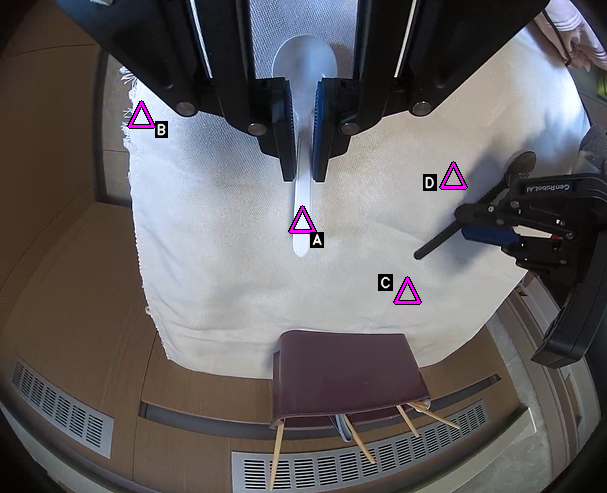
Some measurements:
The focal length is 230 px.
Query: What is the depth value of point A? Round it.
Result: 15 cm.
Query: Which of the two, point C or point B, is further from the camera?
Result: Point C.
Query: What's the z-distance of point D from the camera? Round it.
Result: 16 cm.
